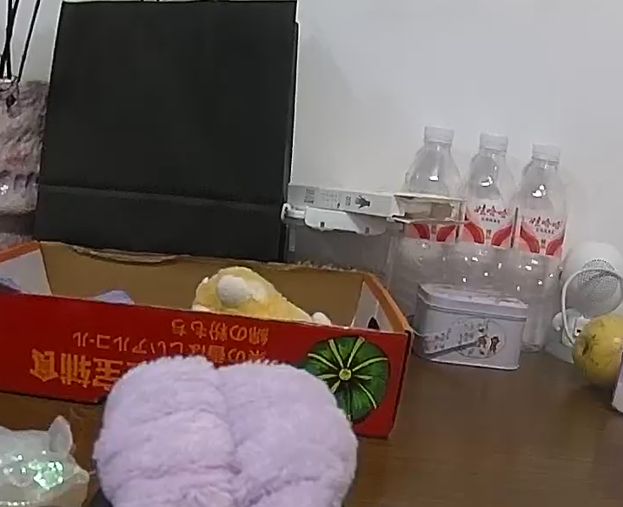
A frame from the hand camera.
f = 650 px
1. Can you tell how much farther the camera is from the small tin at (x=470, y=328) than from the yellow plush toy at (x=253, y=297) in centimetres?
Seen from the camera, the small tin at (x=470, y=328) lies further off than the yellow plush toy at (x=253, y=297) by about 18.4 centimeters.
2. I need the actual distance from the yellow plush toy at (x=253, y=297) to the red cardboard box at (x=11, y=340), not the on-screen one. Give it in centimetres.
The distance of the yellow plush toy at (x=253, y=297) from the red cardboard box at (x=11, y=340) is about 16.3 centimeters.
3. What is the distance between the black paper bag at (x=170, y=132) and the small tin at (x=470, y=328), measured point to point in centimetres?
distance from the black paper bag at (x=170, y=132) to the small tin at (x=470, y=328) is roughly 34.8 centimeters
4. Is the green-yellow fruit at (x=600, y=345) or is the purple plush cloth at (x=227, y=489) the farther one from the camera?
Given the green-yellow fruit at (x=600, y=345) and the purple plush cloth at (x=227, y=489), the farther one from the lens is the green-yellow fruit.
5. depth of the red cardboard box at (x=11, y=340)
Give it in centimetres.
Looking through the camera, the red cardboard box at (x=11, y=340) is about 38.8 centimeters away.
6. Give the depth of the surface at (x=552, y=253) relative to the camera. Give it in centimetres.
Along the camera's viewing axis, the surface at (x=552, y=253) is 68.1 centimeters out.
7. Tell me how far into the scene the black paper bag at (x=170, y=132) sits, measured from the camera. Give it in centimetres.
Looking through the camera, the black paper bag at (x=170, y=132) is about 62.4 centimeters away.
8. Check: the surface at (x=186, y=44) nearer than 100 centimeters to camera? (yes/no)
yes
